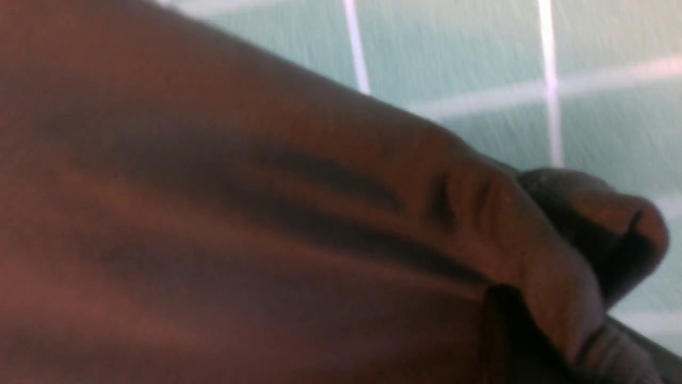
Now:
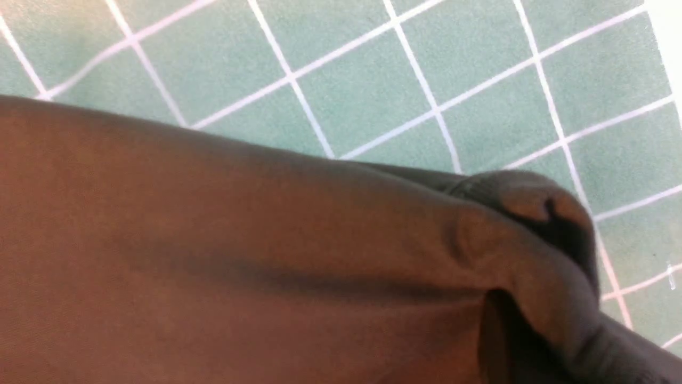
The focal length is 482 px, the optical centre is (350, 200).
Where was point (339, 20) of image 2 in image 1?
out of view
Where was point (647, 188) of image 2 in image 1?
out of view
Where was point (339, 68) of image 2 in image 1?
out of view
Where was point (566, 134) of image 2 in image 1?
out of view
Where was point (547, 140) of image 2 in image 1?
out of view
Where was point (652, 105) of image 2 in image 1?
out of view
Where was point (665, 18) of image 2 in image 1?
out of view
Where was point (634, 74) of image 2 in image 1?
out of view
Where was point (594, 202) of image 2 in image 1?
out of view
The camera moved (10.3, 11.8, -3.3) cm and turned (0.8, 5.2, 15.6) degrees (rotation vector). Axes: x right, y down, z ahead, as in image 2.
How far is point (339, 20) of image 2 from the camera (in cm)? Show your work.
Same point in image 1: out of view, so can't triangulate
Depth by eye ≈ 18.2 cm
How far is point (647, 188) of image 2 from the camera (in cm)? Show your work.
Same point in image 1: out of view, so can't triangulate
Depth by eye ≈ 21.5 cm
